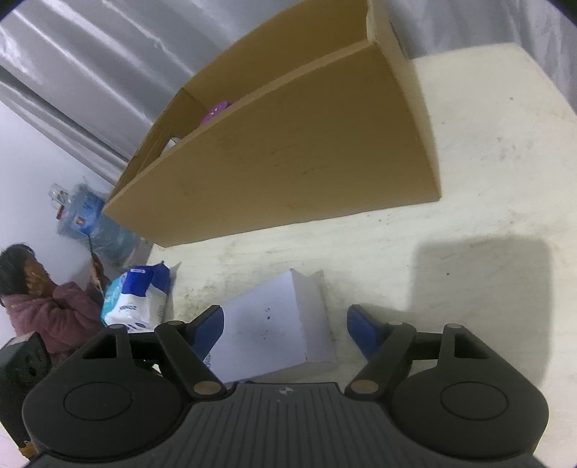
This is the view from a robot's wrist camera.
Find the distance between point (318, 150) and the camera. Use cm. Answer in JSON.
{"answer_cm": 14.0}
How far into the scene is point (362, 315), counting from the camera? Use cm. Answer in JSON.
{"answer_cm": 11.2}
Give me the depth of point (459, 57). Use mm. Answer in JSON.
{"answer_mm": 196}
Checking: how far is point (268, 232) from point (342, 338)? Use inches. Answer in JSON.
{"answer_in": 4.7}
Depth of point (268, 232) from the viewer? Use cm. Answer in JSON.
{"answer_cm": 23.7}
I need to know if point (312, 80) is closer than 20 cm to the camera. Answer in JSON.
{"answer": true}
